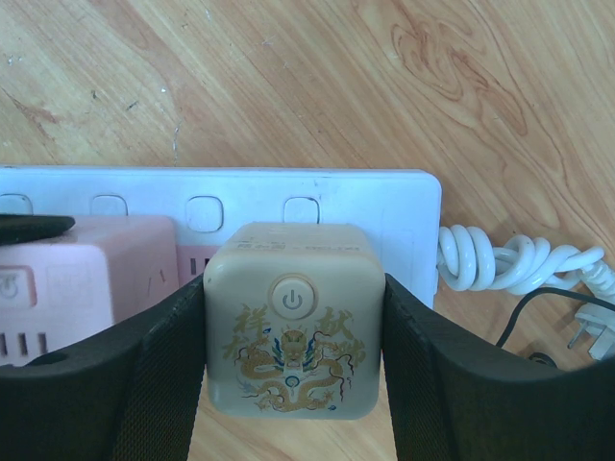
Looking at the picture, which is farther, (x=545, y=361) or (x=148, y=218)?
(x=545, y=361)

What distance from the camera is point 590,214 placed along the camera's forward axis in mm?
209

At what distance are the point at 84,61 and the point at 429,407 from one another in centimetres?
20.9

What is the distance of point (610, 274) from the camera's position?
202 millimetres

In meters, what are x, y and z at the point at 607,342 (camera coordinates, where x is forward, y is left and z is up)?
(0.215, -0.159, -0.059)

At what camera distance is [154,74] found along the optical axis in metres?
0.197

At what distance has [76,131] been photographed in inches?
7.97

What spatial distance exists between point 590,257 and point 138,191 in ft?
0.698

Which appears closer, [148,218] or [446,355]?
[446,355]

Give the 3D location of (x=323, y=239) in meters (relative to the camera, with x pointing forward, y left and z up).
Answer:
(0.145, -0.006, -0.003)

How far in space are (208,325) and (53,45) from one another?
0.162m

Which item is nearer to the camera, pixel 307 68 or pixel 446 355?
pixel 446 355

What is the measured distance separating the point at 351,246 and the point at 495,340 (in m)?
0.137

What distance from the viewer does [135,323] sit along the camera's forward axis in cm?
9.7

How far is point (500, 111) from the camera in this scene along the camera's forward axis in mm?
199

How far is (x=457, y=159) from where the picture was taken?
204mm

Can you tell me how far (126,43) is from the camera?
19.4 cm
